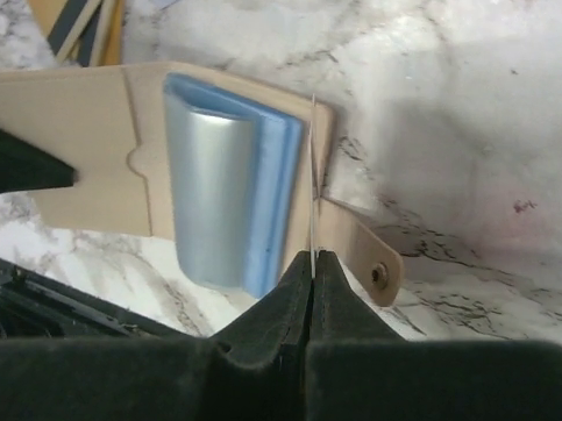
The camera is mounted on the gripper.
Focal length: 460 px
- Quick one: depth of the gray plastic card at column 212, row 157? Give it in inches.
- The camera is 7.3 inches from the gray plastic card at column 212, row 157.
